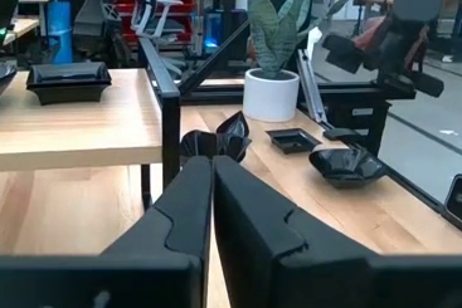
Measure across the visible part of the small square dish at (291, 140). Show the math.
Actual span ≈ 6.6 cm
Opposite edges: (273, 143), (315, 138)
Apparent span = √((315 - 273)² + (143 - 138)²) = 42 px
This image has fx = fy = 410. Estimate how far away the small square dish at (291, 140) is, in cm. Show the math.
Distance from the camera = focal length · actual span / apparent span = 410 · 6.6 / 42 = 64.4 cm
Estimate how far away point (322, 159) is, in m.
0.514
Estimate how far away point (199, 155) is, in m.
0.510
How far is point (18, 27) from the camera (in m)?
2.122
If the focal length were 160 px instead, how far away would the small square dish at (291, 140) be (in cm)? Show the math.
Distance from the camera = focal length · actual span / apparent span = 160 · 6.6 / 42 = 25.1 cm
